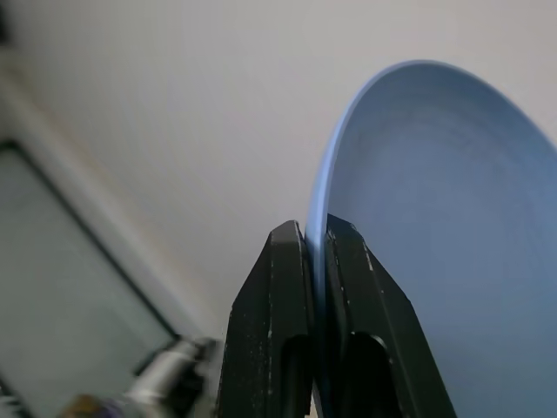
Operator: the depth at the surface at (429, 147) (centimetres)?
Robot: 15.3
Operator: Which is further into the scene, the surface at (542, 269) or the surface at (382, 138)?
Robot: surface at (542, 269)
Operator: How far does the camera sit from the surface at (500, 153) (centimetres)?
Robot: 18.1
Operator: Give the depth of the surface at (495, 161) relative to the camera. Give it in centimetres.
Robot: 17.9
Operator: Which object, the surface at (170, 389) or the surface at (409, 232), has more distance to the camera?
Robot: surface at (170, 389)
